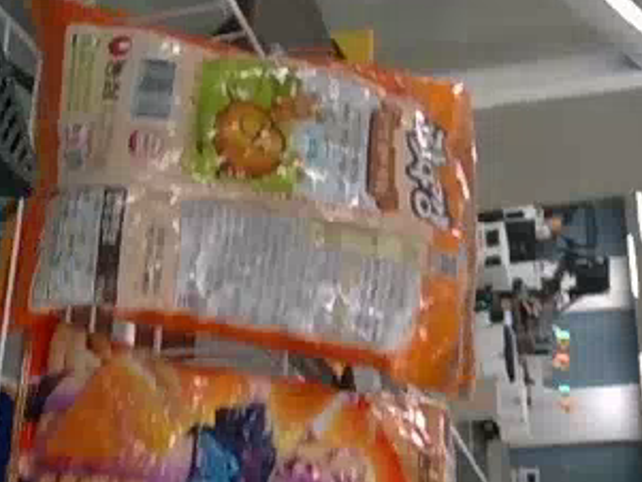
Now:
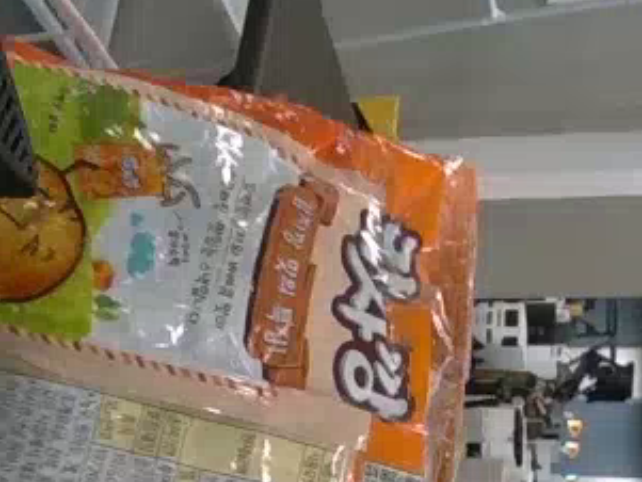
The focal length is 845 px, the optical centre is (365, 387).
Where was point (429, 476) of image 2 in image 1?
[464, 257]
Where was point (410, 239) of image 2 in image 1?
[440, 132]
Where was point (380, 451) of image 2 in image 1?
[438, 243]
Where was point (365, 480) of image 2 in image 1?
[433, 258]
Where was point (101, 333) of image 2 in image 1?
[298, 190]
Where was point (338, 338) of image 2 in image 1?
[410, 186]
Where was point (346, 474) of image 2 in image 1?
[423, 254]
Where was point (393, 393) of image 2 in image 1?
[441, 213]
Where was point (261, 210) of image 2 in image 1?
[365, 121]
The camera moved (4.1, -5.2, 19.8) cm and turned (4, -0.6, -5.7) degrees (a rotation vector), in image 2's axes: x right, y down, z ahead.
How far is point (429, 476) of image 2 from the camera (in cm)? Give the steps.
Match in image 1: (464, 257)
Lens distortion: small
Without the rotation = (464, 257) rotated by (-4, 0.6, 5.7) degrees = (482, 327)
Disparity in y = 327 - 476 = -149 px
Pixels from centre = 327 - 387 = -60 px
Depth = (focal length * move down - pixels from centre * move ahead) / disparity = (845 * (-5.2) - (-60) * 19.8) / (-149) = (-4394 - (-1188)) / (-149) = -3206 / (-149) = 21.5 cm
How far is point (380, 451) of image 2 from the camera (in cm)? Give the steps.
Match in image 1: (438, 243)
Lens distortion: small
Without the rotation = (438, 243) rotated by (-4, 0.6, 5.7) degrees = (457, 311)
Disparity in y = 311 - 451 = -140 px
Pixels from centre = 311 - 387 = -76 px
Depth = (focal length * move down - pixels from centre * move ahead) / disparity = (845 * (-5.2) - (-76) * 19.8) / (-140) = (-4394 - (-1504.8)) / (-140) = -2889.2 / (-140) = 20.6 cm
